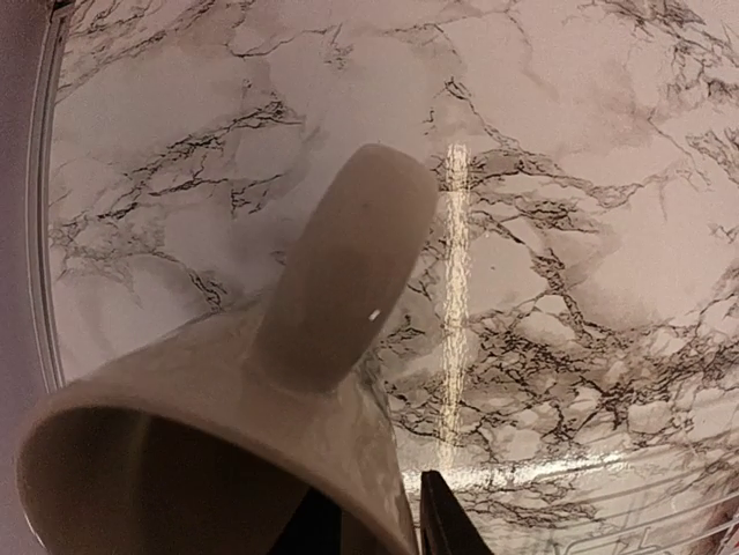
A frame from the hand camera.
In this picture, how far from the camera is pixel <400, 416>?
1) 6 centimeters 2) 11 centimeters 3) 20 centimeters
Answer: 3
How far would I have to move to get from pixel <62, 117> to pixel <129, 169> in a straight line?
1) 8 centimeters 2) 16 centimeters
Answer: 1
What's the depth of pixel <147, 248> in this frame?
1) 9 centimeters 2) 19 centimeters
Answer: 2
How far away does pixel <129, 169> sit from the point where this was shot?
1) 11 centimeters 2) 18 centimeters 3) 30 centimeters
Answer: 2
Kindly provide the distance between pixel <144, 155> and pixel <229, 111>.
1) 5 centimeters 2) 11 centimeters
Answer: 1
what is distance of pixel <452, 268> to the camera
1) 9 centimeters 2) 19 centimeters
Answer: 2
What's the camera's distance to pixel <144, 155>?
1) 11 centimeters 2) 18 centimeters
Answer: 2
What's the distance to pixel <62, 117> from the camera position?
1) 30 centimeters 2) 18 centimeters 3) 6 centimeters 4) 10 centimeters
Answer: 2
